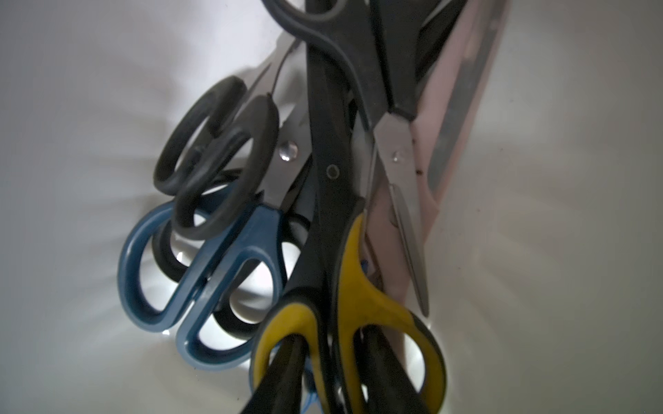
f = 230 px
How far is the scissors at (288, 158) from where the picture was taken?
The depth is 9.3 cm.
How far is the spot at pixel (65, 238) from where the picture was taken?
The depth is 12.5 cm.
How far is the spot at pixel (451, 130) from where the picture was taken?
The depth is 9.1 cm.
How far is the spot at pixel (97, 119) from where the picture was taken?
The depth is 10.9 cm.
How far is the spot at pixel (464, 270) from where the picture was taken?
The depth is 10.1 cm.
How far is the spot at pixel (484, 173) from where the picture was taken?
The depth is 9.3 cm.
